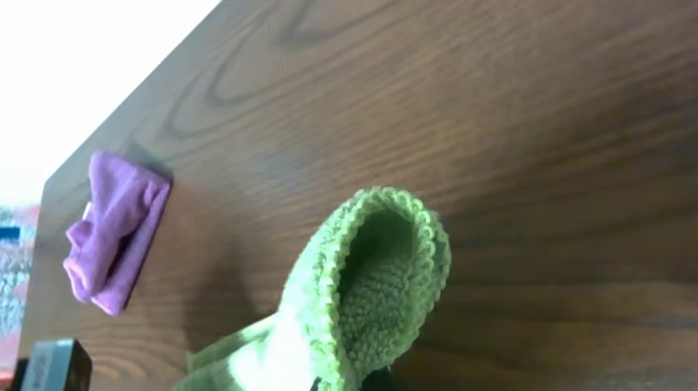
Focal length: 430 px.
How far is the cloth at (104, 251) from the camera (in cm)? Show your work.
True span ≈ 14.0 cm
Edges: (88, 300), (134, 163)
Span in the image = √((134 - 88)² + (300 - 163)²) = 145 px
Depth = focal length × true span / span in the image = 430 × 14.0 / 145 = 41.5 cm
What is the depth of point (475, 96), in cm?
20.5
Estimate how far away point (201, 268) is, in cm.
35.4
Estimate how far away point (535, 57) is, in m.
0.188
